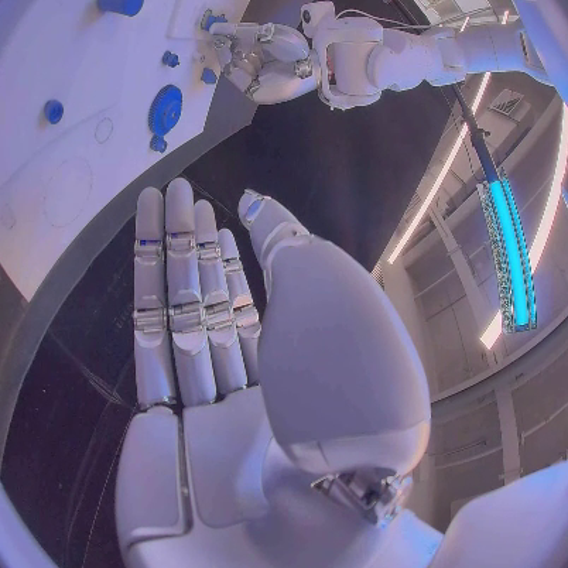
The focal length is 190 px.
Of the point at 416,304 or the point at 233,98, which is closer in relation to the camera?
the point at 233,98

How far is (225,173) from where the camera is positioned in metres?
0.898

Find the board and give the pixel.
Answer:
[50, 187]

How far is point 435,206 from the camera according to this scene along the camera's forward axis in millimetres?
2227

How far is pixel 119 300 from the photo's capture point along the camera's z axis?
52.3 centimetres

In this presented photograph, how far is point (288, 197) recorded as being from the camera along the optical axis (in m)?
1.001

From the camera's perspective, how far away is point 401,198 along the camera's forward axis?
103.2 cm

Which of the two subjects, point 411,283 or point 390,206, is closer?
point 390,206

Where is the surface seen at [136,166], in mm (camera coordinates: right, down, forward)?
(-205, -128, 194)

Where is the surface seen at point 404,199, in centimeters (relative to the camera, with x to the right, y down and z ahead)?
(78.4, -42.5, 103.7)

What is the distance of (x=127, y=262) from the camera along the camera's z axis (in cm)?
58.6

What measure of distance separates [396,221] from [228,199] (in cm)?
104.4

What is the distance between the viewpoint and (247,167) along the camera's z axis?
90.8 cm

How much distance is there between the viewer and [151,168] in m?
0.236

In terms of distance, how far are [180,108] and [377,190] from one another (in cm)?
110.9

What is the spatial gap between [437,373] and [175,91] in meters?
3.183

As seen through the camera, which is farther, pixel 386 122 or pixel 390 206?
pixel 390 206

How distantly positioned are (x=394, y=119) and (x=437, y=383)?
2.624 meters
